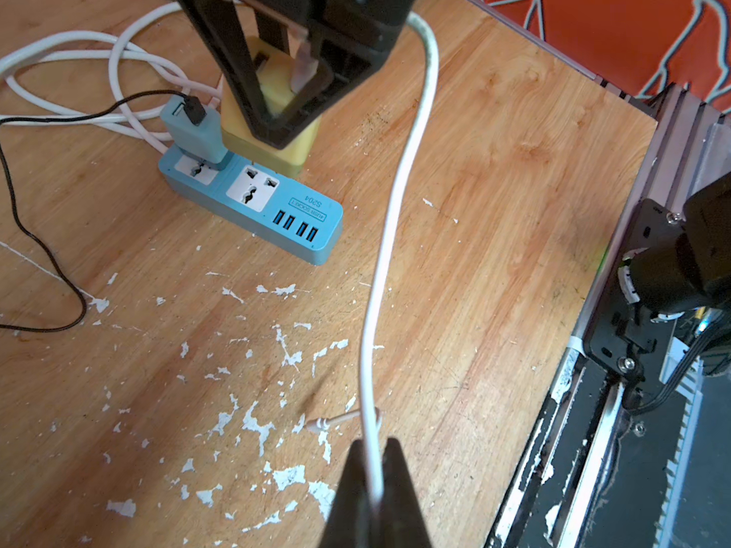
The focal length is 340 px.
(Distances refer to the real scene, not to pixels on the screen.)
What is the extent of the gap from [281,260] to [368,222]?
8.9 centimetres

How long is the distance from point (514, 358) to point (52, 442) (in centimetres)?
36.2

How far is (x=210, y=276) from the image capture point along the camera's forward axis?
29.6cm

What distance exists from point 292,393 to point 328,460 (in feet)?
0.178

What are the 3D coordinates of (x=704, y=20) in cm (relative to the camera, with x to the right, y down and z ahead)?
(41.4, -29.0, 39.4)

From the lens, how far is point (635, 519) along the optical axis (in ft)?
0.899

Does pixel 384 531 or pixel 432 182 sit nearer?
pixel 384 531

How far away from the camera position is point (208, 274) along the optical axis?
29.7cm

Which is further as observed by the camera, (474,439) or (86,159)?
(86,159)

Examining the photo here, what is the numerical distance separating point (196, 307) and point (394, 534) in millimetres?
266

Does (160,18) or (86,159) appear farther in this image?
(160,18)

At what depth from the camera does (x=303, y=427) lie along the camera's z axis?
10.55 inches

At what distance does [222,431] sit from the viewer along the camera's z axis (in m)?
0.261

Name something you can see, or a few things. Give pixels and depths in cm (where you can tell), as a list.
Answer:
- grey-blue adapter (192,129): 25.3 cm
- blue power strip (252,202): 29.0 cm
- thin white cable (401,192)
- yellow USB charger block (305,148)

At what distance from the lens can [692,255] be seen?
27.4cm

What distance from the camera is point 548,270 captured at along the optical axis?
33.7 cm

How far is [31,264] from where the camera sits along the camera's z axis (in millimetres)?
282

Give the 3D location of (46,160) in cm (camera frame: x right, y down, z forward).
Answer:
(-28.8, -9.6, 31.1)
